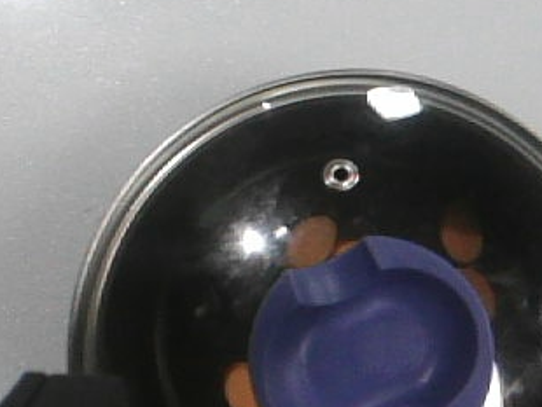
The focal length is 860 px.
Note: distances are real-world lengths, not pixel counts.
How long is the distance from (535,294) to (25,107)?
0.216 meters

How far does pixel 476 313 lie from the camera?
0.209 metres

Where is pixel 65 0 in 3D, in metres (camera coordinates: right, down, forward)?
(-0.082, -0.082, 0.363)

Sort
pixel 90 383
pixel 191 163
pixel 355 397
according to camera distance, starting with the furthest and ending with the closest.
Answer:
pixel 191 163, pixel 355 397, pixel 90 383

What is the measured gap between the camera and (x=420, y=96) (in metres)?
0.266

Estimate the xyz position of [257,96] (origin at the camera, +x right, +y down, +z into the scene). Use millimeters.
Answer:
(-4, -33, 268)

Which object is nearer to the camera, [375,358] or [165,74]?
[375,358]

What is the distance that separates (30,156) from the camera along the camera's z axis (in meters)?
0.357

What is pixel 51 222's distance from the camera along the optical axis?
0.353m

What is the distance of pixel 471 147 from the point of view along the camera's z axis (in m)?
0.262

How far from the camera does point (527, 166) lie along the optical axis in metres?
0.258

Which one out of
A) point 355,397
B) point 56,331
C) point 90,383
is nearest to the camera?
point 90,383

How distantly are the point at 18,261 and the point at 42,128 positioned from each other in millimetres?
54

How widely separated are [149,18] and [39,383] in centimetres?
27.7

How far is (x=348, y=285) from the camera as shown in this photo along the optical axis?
21.4 cm

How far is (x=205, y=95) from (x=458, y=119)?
0.421ft

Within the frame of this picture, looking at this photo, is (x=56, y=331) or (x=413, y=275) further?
(x=56, y=331)

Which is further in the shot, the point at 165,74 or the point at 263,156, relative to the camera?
the point at 165,74

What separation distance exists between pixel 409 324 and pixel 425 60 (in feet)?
0.565

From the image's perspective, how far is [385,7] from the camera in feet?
1.181

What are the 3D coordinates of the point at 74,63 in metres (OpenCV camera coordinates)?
(-0.079, -0.056, 0.360)

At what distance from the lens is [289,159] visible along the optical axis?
274mm

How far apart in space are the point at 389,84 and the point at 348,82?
1.3 cm
